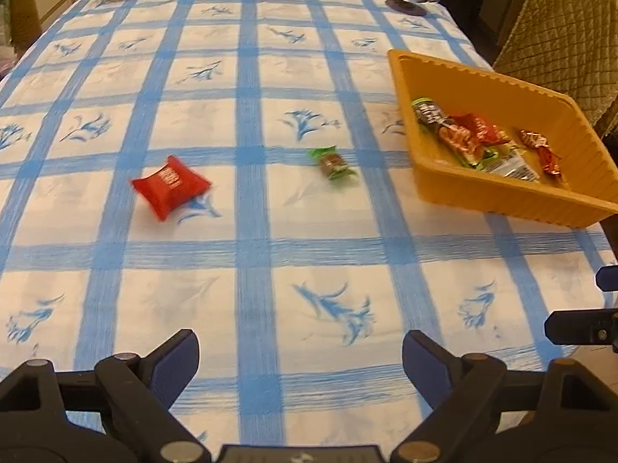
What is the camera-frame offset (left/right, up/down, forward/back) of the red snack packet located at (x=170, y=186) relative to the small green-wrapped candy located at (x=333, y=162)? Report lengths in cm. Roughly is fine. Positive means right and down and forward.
-14, 3, -5
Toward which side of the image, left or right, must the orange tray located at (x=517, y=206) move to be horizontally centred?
left
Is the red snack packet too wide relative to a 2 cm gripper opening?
yep
